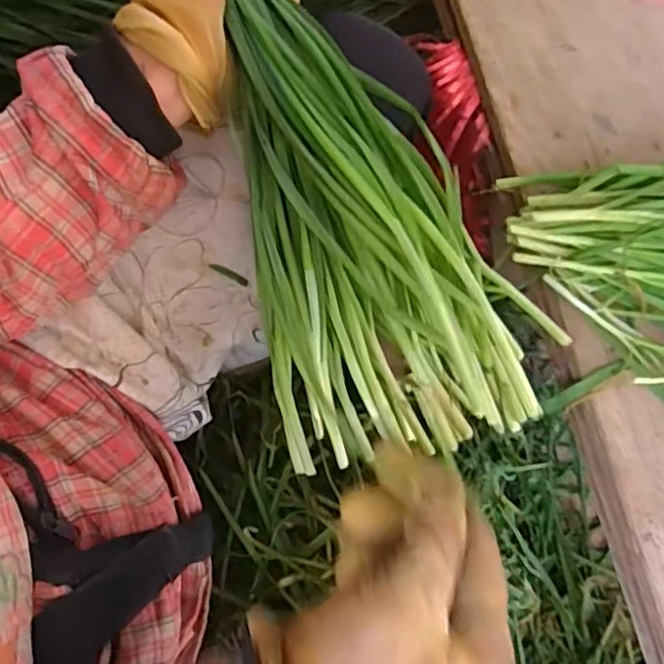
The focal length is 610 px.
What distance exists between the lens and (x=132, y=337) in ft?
1.211

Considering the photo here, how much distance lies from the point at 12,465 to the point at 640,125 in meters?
0.448

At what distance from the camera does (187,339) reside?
39.4 cm

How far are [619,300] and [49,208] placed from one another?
1.096ft

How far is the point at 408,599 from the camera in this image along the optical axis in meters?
0.225

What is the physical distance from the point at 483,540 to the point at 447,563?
0.092 feet

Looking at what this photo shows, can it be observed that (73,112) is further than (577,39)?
No

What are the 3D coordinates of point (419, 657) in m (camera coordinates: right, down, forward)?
(0.028, 0.112, 0.224)

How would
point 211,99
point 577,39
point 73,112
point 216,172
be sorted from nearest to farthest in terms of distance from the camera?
point 73,112 → point 211,99 → point 216,172 → point 577,39

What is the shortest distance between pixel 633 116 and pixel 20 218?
395mm

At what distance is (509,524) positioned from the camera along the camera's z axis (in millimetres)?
653

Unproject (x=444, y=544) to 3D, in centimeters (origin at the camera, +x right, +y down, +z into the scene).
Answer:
(3.8, 7.6, 23.3)

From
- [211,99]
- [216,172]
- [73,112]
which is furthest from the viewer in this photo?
[216,172]

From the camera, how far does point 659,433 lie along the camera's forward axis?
15.36 inches

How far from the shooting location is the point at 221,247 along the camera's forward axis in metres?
0.378

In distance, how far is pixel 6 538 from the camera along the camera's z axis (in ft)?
0.891

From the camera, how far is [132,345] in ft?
1.211

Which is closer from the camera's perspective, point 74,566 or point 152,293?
point 74,566

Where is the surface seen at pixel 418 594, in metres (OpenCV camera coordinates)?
(0.028, 0.092, 0.226)

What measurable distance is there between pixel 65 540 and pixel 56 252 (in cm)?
15.3

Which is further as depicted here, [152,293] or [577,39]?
[577,39]

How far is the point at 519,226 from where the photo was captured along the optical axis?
14.81 inches

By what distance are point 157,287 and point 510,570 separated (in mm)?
461
